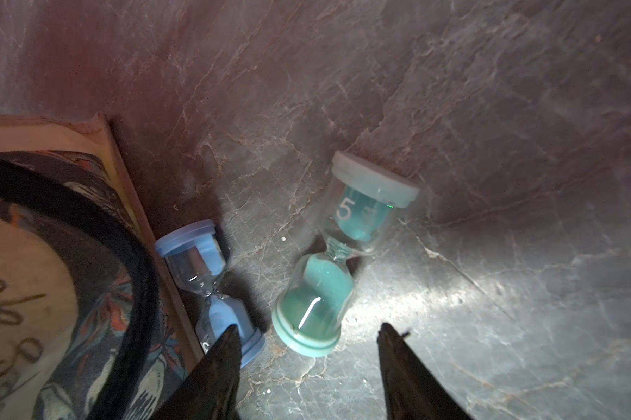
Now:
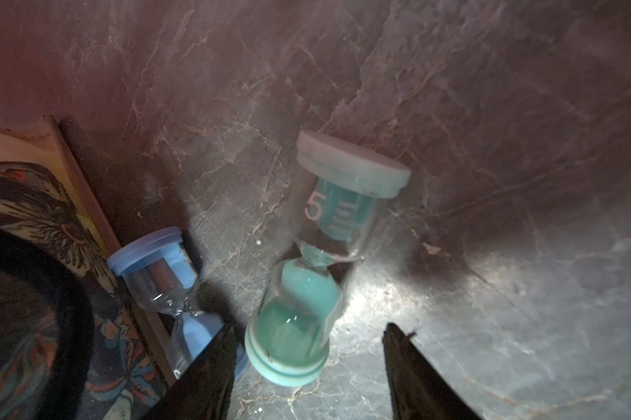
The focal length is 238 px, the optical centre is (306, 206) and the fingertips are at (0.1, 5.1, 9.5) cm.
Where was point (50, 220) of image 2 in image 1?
[109, 204]
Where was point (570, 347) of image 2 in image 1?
[539, 340]
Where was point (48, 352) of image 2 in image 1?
[112, 310]
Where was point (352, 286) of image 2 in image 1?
[362, 281]
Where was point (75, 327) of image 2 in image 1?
[148, 289]
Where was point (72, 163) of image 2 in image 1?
[118, 157]
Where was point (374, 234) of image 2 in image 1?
[385, 238]
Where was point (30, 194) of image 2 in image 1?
[94, 180]
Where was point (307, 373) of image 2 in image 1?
[324, 346]
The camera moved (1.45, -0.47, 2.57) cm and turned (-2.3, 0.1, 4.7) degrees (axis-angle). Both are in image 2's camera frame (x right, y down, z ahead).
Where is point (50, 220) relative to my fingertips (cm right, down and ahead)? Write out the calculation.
Match in image 1: (109, 204)
Lens distortion: small
Without the rotation = (109, 204) rotated by (2.3, -0.1, -4.7) degrees = (108, 211)
Parallax in x = 108 - 50 = 58 px
Pixels from centre = 108 - 306 = -198 px
Depth = (focal length * move right - pixels from centre * move ahead) / parallax = (238 * 1.45 - (-198) * 2.57) / 58 = (345.1 - (-508.86)) / 58 = 853.96 / 58 = 14.7 cm
Right of the camera = (x - centre x) * depth / focal length = (50 - 306) * 14.7 / 238 = -15.8 cm
Down from the camera = (y - centre y) * depth / focal length = (220 - 206) * 14.7 / 238 = 0.9 cm
From the fingertips = (right, down, depth) - fingertips = (-15.8, 0.9, 14.7) - (0.1, 5.1, 9.5) = (-15.9, -4.2, 5.2) cm
Between the fingers? no
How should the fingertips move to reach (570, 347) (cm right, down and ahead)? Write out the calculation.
Match in image 1: (539, 340)
Lens distortion: small
Without the rotation = (539, 340) rotated by (2.3, -0.1, -4.7) degrees = (543, 309)
Parallax in y = 309 - 347 = -38 px
Pixels from centre = 309 - 206 = 103 px
Depth = (focal length * move down - pixels from centre * move ahead) / parallax = (238 * (-0.47) - 103 * 2.57) / (-38) = (-111.86 - 264.71) / (-38) = -376.57 / (-38) = 9.9 cm
Right of the camera: about 11.1 cm
Down from the camera: about 5.5 cm
From the fingertips = (right, down, depth) - fingertips = (11.1, 5.5, 9.9) - (0.1, 5.1, 9.5) = (11.0, 0.4, 0.4) cm
Between the fingers? no
